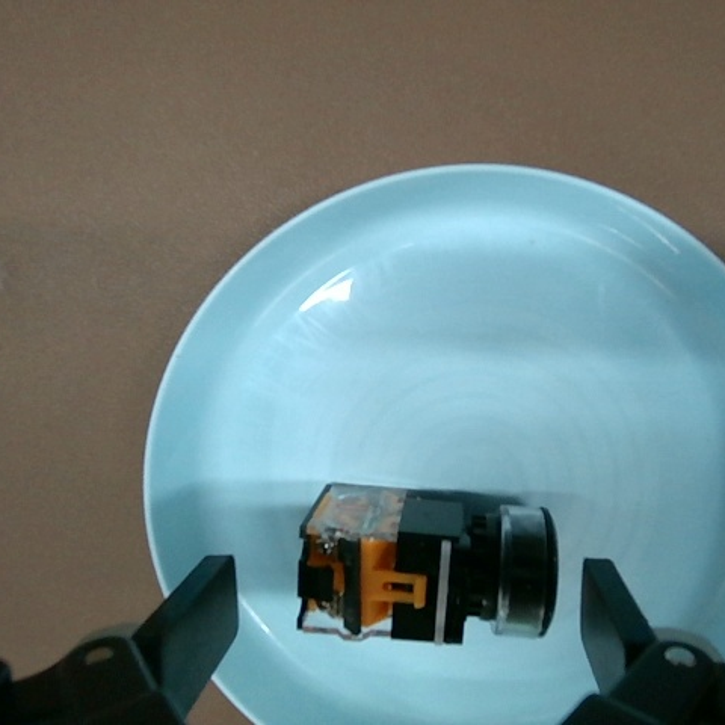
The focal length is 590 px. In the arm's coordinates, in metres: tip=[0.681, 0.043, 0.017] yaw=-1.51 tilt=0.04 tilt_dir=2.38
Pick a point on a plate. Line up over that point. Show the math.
Plate: pixel (503, 331)
Going straight down, the gripper lands at: (409, 590)
Gap right in the picture ≈ 0.027 m
Gap up in the picture ≈ 0.071 m
Picture right, in the arm's axes = (cos(yaw), sin(yaw)) = (cos(-1.51), sin(-1.51)) = (0.061, -0.998)
Picture up, in the arm's axes = (-sin(yaw), cos(yaw)) = (0.998, 0.061)
Move = gap right · picture right + gap up · picture up = 0.027 · (0.061, -0.998) + 0.071 · (0.998, 0.061) = (0.073, -0.023) m
New position = tip + move = (0.681, 0.043) + (0.073, -0.023) = (0.754, 0.020) m
Distance to move = √(0.073² + (-0.023)²) = 0.077 m
Already lined up (within 0.02 m)? 0.077 ≥ 0.02, so no
